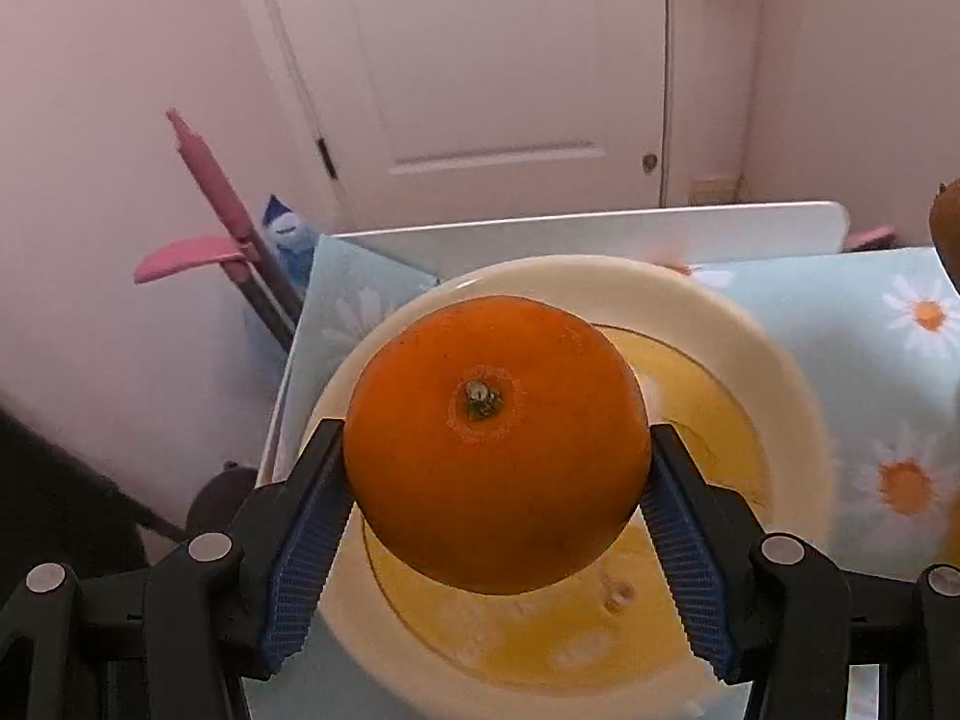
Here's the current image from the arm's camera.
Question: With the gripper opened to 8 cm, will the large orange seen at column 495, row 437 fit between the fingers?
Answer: yes

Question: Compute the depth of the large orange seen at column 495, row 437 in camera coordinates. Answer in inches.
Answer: I'd estimate 3.3 in.

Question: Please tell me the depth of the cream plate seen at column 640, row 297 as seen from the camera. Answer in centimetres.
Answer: I'd say 25.9 cm.

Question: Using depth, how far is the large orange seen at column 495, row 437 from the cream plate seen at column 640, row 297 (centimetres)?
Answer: Just about 18.6 cm.

